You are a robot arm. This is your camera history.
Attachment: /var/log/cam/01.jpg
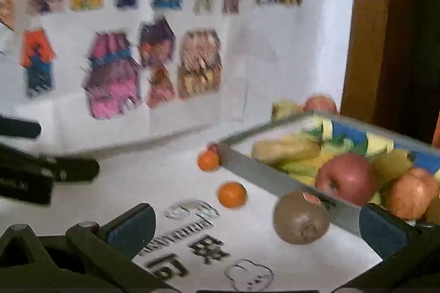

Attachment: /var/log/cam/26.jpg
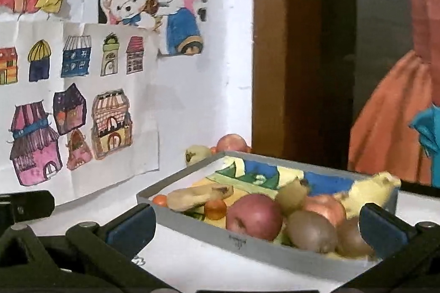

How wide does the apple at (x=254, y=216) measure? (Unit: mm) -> 70
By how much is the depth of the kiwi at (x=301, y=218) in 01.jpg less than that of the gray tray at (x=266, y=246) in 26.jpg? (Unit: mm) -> 52
